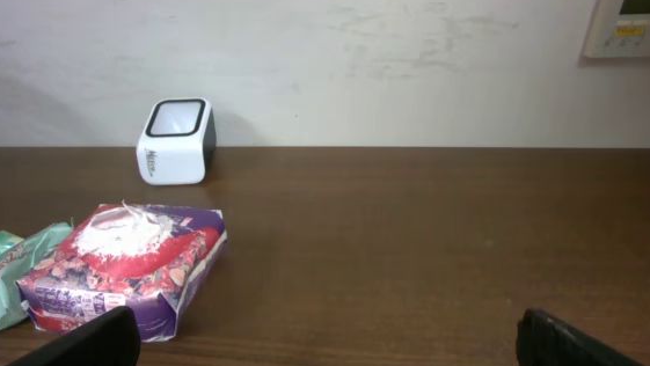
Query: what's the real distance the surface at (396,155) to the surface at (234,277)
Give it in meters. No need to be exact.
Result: roughly 0.34 m
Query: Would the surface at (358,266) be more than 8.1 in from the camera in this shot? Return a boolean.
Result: true
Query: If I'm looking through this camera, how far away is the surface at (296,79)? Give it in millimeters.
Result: roughly 587 mm
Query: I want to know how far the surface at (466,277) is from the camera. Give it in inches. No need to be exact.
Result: roughly 14 in
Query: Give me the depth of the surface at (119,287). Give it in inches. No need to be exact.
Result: roughly 11 in
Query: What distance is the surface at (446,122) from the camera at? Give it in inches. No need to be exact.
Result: roughly 24 in
